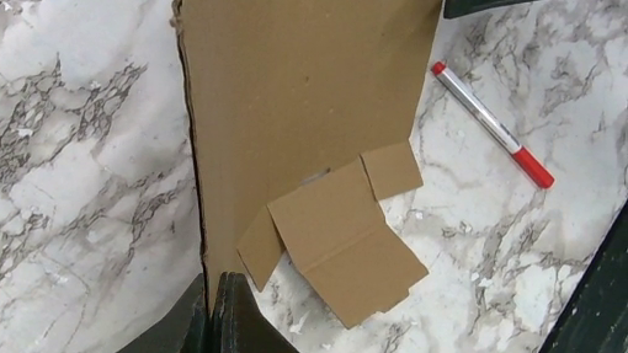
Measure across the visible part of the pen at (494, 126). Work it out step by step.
Real span ~ 14.2 cm
Opposite edges: (435, 63), (550, 186)
Apparent span = sqrt((550 - 435)**2 + (186 - 63)**2) = 168 px
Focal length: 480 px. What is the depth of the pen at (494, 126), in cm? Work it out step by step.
Distance from the camera = focal length * real span / apparent span = 480 * 14.2 / 168 = 40.6 cm
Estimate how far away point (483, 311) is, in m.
0.379
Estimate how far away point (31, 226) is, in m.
0.302
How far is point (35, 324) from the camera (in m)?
0.295
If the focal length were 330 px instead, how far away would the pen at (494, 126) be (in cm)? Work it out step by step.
Distance from the camera = focal length * real span / apparent span = 330 * 14.2 / 168 = 27.9 cm
